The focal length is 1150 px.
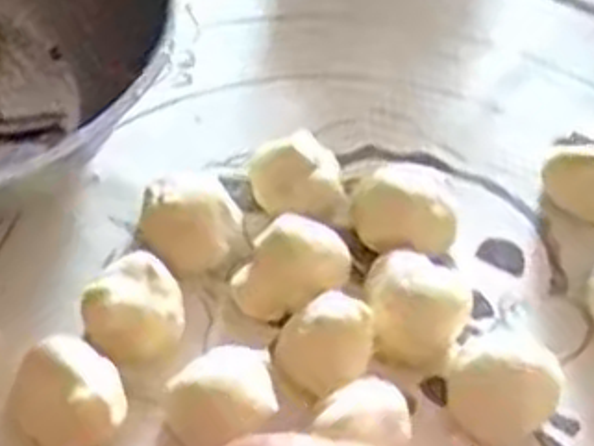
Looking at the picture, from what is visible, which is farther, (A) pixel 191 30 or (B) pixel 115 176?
(A) pixel 191 30

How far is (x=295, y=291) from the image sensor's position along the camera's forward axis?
506 millimetres

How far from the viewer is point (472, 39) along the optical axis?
2.136ft

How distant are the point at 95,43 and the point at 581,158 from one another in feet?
0.831

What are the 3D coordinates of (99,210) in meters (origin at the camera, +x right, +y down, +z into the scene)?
(-0.094, -0.006, 0.545)

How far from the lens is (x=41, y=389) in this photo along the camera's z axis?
45.2 cm

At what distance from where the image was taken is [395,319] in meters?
0.496

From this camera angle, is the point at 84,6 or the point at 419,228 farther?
the point at 84,6

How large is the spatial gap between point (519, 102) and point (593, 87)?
0.143 feet

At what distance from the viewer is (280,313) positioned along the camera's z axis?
0.508m

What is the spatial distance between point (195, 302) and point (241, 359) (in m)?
0.061

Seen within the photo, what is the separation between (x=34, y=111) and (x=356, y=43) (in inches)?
7.56

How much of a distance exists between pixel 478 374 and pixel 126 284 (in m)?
0.152

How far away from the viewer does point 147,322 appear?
480 millimetres

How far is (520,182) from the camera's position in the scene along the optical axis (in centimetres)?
59.1

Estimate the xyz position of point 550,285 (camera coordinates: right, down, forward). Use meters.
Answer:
(0.118, 0.030, 0.550)

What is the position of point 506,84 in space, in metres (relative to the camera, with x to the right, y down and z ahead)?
(0.110, -0.073, 0.625)

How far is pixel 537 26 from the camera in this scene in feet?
2.157

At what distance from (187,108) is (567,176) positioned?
193 mm

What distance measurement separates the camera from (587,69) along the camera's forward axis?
638mm
